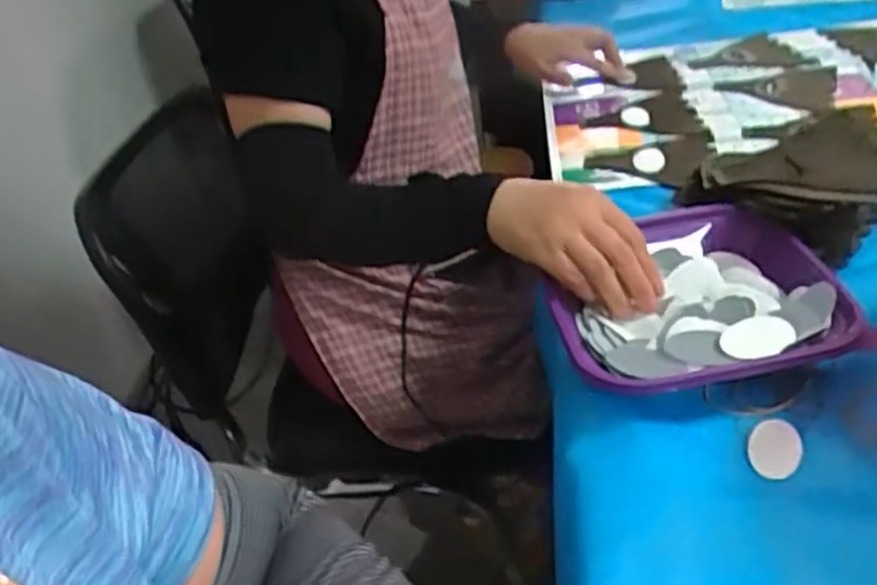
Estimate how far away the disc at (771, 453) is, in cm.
44.8
